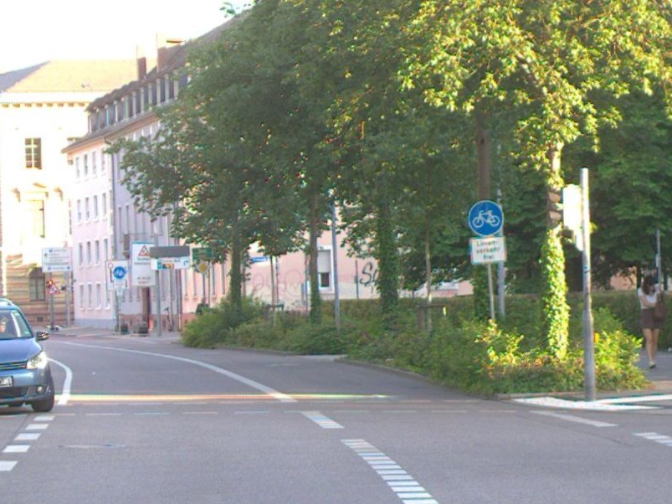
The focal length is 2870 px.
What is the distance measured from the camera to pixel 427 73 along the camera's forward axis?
4312 cm

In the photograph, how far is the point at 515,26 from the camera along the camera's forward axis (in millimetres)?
41359

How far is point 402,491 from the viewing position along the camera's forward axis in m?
22.5

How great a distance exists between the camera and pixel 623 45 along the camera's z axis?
4258cm

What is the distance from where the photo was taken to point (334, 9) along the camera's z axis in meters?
44.2

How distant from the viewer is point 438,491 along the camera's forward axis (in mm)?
22402

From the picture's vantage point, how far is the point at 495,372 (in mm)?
47108

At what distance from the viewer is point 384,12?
43.7 meters

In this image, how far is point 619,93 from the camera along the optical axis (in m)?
46.9
